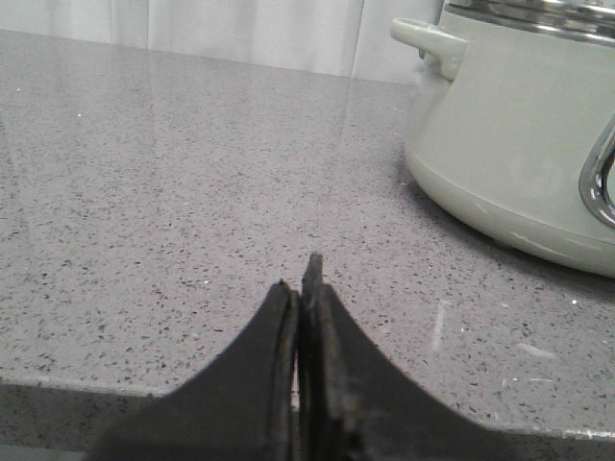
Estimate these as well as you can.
is the camera less than 10in away from the spot at pixel (x=126, y=389)

Yes

What's the distance between the spot at pixel (x=198, y=135) and the spot at pixel (x=464, y=247), in inches?

10.0

quick check: the spot at pixel (x=198, y=135) or the spot at pixel (x=56, y=254) closer to cam?

spot at pixel (x=56, y=254)

Please report how much more distance separates the camera from the spot at pixel (x=464, y=247) than from the spot at pixel (x=283, y=410). I need it in inches.

9.2

Estimate the camera's range to the spot at pixel (x=155, y=206). I need it in inches.

12.0

